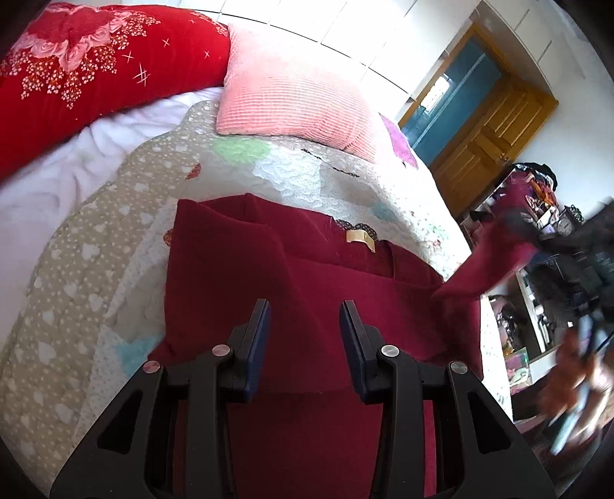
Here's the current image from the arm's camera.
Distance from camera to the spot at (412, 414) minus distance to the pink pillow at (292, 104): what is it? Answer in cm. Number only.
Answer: -28.2
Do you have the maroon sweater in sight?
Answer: yes
